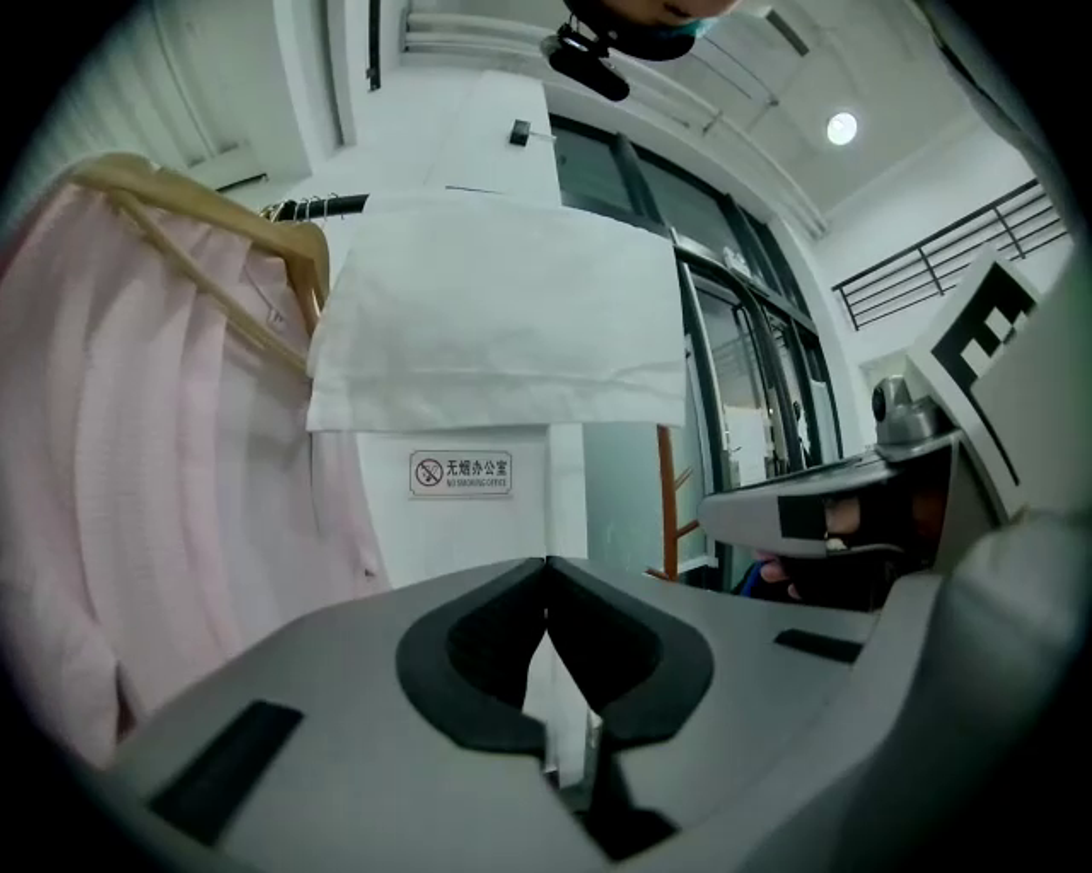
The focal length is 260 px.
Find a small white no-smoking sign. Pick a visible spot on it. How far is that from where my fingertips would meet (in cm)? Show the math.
Where the fingertips would meet: pixel (561, 551), depth ≈ 11.0 cm
Small white no-smoking sign: pixel (463, 473), depth ≈ 60.7 cm
Forward = object depth - fingertip depth = 60.7 - 11.0 = 49.7 cm
Right of the fingertips ≈ -20.2 cm
Down from the fingertips ≈ 4.5 cm
Straight-line distance = √(forward² + right² + down²) = √(49.7² + (-20.2)² + 4.5²) = 53.8 cm
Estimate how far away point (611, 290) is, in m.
0.28
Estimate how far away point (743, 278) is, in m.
1.62
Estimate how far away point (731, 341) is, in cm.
156.5
